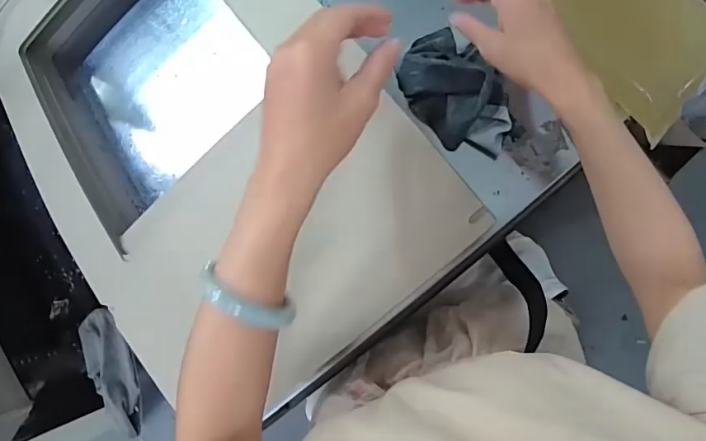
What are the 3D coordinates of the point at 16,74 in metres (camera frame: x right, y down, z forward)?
(-0.421, -0.177, 0.508)

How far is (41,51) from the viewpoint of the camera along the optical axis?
56.6 centimetres

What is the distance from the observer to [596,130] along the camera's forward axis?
0.34 m

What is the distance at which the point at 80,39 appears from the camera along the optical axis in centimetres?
62.2

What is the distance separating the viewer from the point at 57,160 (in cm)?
48.8

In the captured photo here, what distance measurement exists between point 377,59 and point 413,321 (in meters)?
0.30

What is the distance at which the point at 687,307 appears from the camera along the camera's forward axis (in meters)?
0.30

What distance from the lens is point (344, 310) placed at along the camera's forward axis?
43.9cm

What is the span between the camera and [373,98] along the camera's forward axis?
31.3 centimetres

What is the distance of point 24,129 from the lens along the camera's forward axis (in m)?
0.50

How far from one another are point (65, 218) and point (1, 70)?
0.775 ft

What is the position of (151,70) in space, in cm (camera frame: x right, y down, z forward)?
(-24.8, -18.0, 56.6)

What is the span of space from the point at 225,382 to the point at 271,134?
6.49 inches

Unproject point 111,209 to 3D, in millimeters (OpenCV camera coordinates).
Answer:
(-266, -12, 513)

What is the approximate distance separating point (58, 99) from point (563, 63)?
0.56 m

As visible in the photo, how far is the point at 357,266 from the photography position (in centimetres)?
43.6
